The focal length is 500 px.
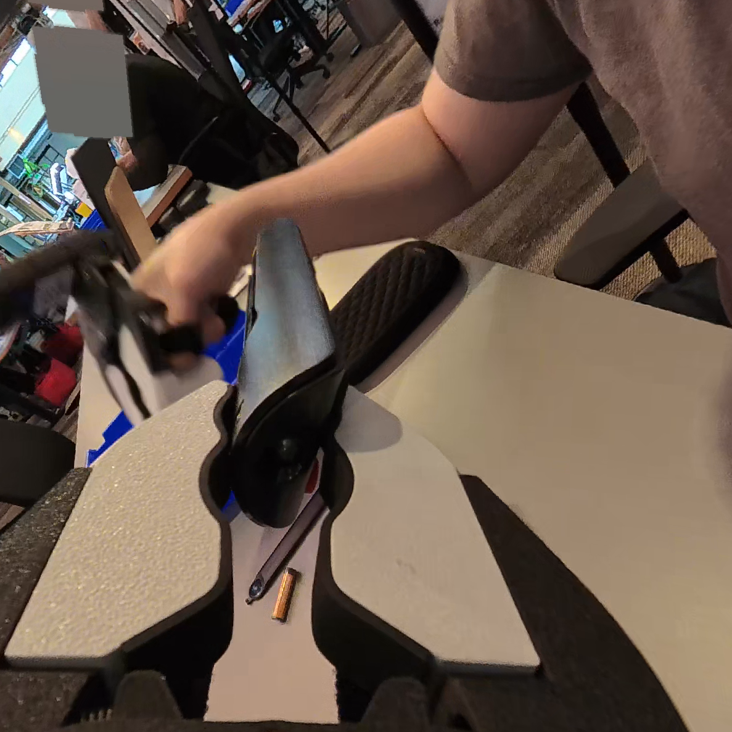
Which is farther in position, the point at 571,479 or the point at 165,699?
the point at 571,479

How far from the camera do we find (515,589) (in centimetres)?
7.5

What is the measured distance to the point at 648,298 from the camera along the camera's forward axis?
22.65 inches

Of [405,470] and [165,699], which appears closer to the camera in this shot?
[165,699]

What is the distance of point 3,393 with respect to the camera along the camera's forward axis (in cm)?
373.6

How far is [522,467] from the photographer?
35.4 centimetres

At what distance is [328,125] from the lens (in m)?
3.778

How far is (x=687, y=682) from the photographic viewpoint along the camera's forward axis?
23.9 cm

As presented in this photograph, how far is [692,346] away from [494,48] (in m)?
0.231

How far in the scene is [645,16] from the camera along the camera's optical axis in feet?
0.919

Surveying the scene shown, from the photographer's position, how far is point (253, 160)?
2.151 m

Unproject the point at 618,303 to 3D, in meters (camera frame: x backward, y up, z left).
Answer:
(-0.398, 0.040, -0.171)

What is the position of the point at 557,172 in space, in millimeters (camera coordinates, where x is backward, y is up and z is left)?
(-1791, 592, -572)

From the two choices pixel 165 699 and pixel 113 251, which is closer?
pixel 165 699

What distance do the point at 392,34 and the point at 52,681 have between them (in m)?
4.602

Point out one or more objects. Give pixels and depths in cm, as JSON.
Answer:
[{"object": "orange AAA battery", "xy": [284, 602], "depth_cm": 38.2}, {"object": "black battery cover", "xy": [285, 549], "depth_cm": 42.7}, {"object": "grey table", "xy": [583, 466], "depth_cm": 33.1}, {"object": "black remote", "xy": [285, 338], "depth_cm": 10.8}]

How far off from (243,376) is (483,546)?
6.1 cm

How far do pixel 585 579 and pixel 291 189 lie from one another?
0.333 meters
